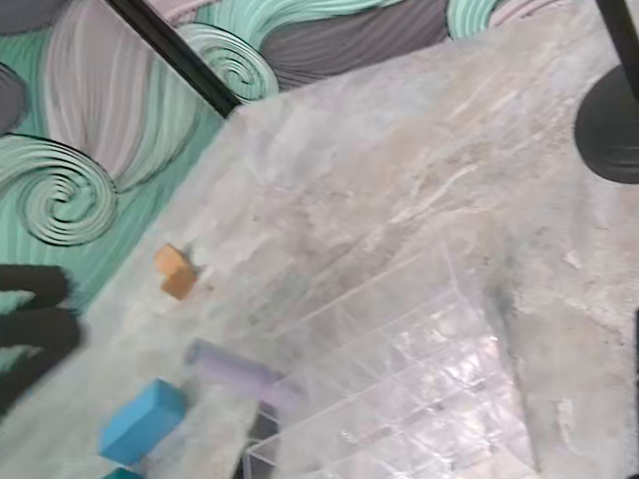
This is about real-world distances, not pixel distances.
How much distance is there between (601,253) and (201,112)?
739mm

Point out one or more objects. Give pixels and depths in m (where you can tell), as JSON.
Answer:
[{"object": "lilac lipstick", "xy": [236, 370]}, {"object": "blue block", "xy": [142, 421], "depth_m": 0.434}]

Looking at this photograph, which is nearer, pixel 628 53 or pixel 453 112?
pixel 628 53

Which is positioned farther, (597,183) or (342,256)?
(342,256)

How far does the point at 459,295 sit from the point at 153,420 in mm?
257

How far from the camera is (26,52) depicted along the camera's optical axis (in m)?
0.76

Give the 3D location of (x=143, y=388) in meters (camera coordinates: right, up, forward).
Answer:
(-0.137, -0.115, 0.492)

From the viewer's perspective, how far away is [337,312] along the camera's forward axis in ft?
1.21

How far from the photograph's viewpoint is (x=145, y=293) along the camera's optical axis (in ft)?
1.90

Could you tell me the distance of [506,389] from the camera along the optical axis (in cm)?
25.4

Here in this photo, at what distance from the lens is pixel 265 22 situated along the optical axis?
2.372 feet

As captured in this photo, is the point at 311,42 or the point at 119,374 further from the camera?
the point at 311,42

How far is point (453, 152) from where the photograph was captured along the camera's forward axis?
36.7cm

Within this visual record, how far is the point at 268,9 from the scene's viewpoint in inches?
27.80

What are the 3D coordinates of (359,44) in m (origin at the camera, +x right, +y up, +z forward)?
(0.050, 0.218, 0.606)

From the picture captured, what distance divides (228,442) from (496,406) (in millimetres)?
202

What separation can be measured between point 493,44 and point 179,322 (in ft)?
1.17

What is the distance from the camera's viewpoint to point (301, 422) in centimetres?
34.4
